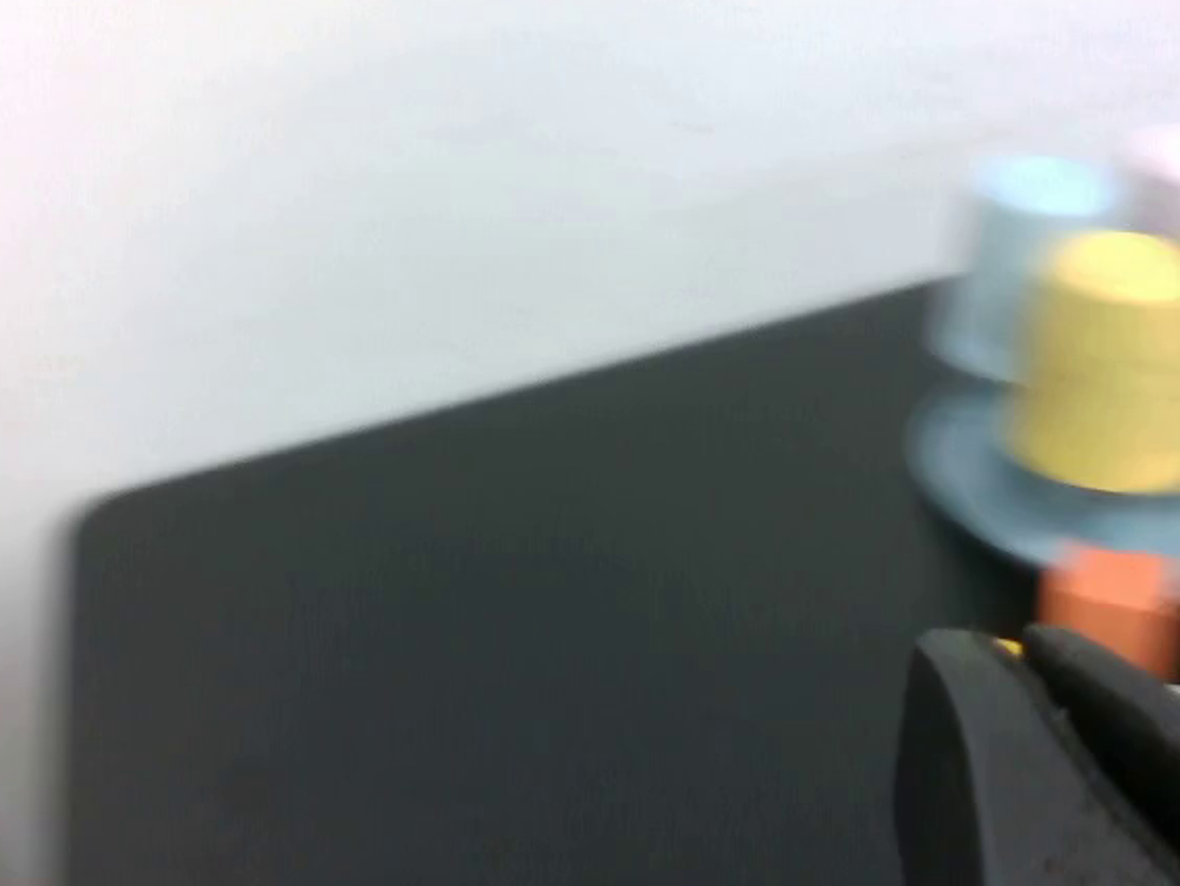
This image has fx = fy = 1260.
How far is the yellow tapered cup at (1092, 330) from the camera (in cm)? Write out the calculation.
True size ≈ 10.8 cm
Endpoints: (1092, 231), (1092, 488)
Apparent size = 488 - 231 = 257 px
Distance from the camera = focal length · true size / apparent size = 1260 · 10.8 / 257 = 52.9 cm
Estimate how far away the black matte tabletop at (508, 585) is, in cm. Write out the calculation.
True size ≈ 43.2 cm
Endpoints: (71, 585), (1031, 585)
Apparent size = 1031 - 71 = 960 px
Distance from the camera = focal length · true size / apparent size = 1260 · 43.2 / 960 = 56.7 cm
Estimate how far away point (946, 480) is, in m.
0.613
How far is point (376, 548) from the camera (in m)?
0.595
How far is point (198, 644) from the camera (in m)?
0.548
